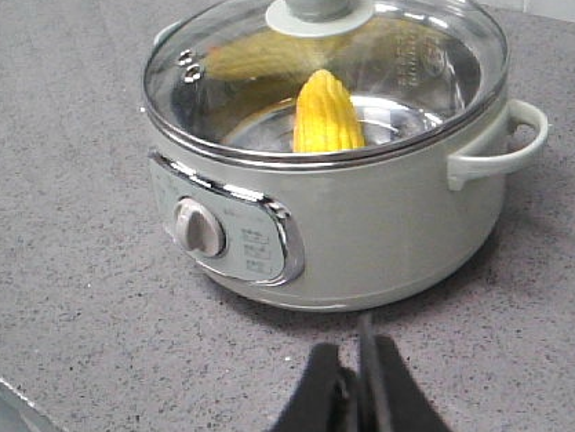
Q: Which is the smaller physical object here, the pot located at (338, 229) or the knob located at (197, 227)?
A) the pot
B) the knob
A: B
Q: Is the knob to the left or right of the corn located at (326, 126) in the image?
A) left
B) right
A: A
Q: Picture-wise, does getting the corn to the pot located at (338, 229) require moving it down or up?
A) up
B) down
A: B
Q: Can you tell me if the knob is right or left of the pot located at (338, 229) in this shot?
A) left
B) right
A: A
